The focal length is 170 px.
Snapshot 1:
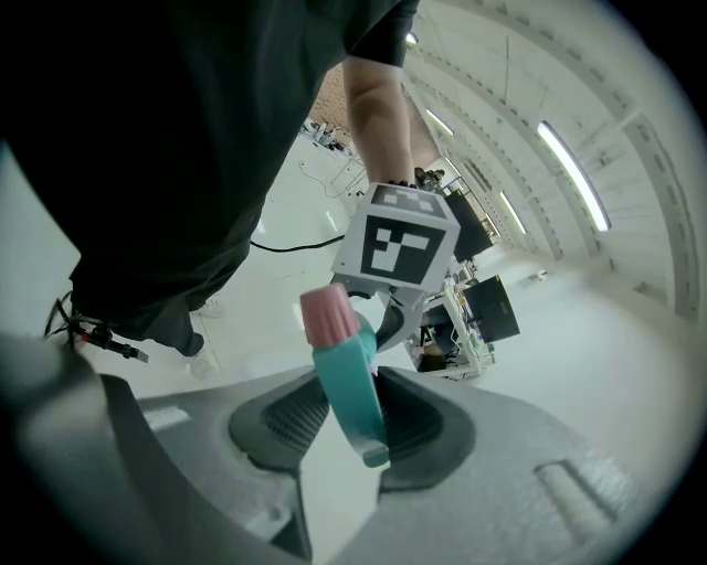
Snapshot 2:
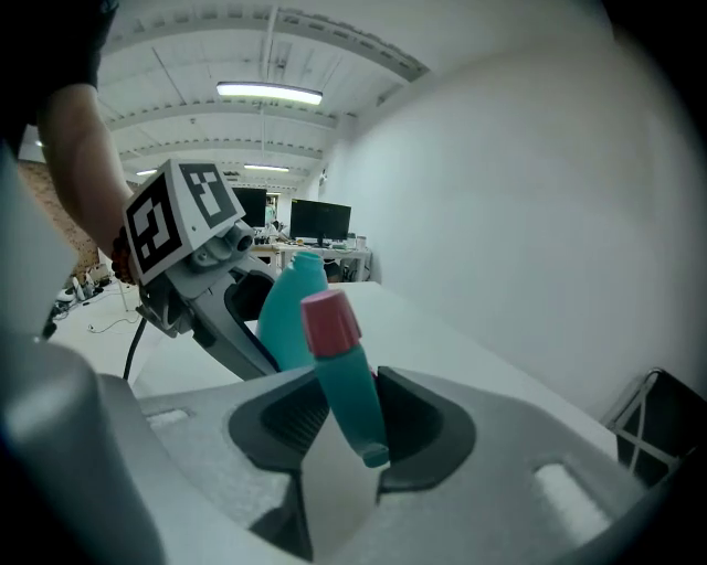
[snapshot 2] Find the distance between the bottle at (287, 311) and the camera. Roughly 0.4 feet from the viewpoint.
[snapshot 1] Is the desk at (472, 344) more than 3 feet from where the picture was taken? Yes.
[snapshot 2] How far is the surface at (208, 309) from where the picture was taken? 0.3 feet or so.
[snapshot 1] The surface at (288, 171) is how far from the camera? Roughly 5.9 feet.
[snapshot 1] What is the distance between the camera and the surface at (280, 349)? The depth is 2.9 feet.
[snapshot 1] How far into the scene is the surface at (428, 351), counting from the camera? 5.2 feet or so.
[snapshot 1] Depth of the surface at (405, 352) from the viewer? Close to 1.9 feet.
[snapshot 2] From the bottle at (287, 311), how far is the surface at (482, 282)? About 3.5 feet apart.
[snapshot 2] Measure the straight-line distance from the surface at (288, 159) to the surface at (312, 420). Roughly 16.5 feet.
